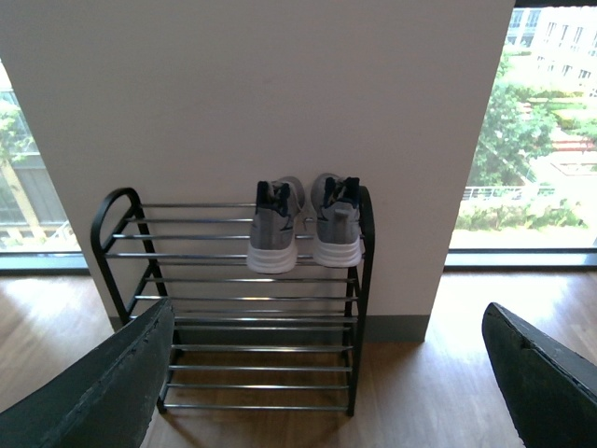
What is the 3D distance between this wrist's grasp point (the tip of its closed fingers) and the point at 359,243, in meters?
0.450

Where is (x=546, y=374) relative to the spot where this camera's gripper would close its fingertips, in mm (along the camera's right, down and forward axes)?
(44, 8, -24)

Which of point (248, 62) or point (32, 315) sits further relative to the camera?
point (32, 315)

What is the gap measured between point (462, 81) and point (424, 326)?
645 mm

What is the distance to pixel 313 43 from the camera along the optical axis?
21.20 inches

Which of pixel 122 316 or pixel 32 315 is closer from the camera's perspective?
pixel 122 316

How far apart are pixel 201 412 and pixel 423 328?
60.0cm

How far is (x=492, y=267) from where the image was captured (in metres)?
1.288

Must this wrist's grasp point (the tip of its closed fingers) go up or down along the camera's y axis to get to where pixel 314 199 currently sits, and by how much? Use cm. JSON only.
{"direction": "up", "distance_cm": 6.9}

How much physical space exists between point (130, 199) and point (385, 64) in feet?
1.562

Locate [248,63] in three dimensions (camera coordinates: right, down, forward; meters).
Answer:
(-0.075, -0.247, 0.555)

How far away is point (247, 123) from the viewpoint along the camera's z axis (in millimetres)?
603

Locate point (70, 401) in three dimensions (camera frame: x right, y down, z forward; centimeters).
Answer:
(-3.9, 3.0, 6.3)

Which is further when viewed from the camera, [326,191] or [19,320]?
[19,320]

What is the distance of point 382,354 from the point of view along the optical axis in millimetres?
1000

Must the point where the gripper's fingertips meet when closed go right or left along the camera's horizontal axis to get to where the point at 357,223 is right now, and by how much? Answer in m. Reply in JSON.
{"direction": "right", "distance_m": 0.075}

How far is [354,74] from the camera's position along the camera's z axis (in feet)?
1.845

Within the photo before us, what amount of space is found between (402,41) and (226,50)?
260mm

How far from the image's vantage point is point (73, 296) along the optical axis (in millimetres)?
1209

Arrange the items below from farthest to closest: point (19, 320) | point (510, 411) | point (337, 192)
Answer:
1. point (19, 320)
2. point (337, 192)
3. point (510, 411)

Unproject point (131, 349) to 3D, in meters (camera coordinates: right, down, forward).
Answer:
(-0.035, 0.026, 0.078)

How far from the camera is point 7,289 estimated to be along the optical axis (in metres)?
1.244

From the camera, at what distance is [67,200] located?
27.40 inches

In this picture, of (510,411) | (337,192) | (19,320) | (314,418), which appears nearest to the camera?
(510,411)

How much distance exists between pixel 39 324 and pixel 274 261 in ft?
3.187

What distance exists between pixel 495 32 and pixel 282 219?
41.7 cm

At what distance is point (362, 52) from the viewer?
21.49 inches
